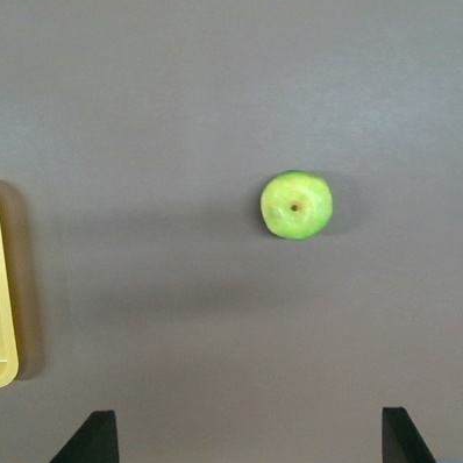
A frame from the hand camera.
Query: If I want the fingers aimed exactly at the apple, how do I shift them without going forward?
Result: 31 mm to the right, then 81 mm up
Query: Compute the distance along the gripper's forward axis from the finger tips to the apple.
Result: 327 mm
